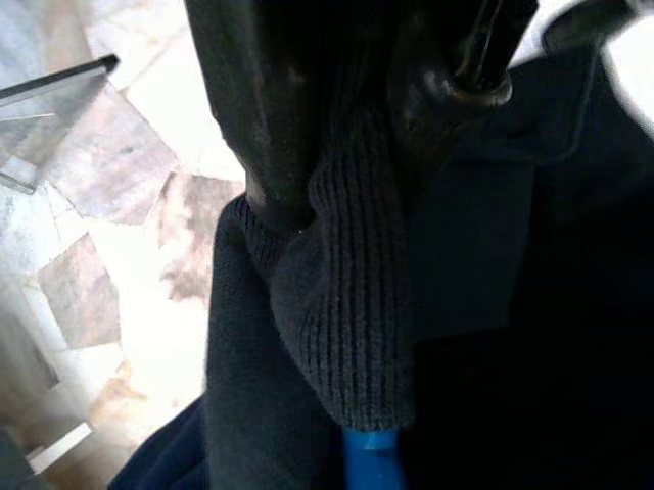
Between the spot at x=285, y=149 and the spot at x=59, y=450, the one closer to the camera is the spot at x=285, y=149.
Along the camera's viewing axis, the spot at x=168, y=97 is 32.0 inches out.
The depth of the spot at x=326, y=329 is 2.3 inches.
